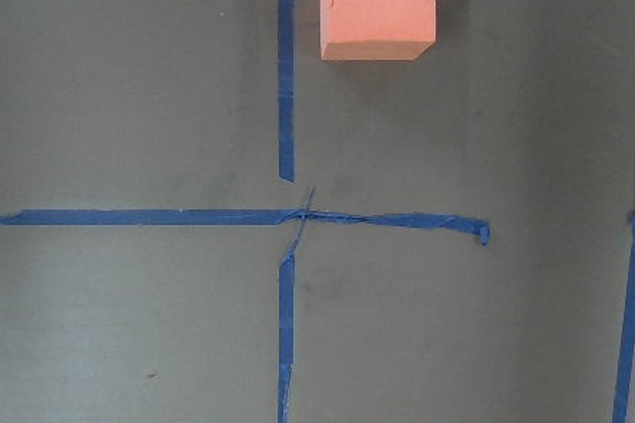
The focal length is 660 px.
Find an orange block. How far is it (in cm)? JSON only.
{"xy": [376, 4], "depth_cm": 35.5}
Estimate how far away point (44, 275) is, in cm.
44.0
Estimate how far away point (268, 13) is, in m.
0.411
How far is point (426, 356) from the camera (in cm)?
45.7
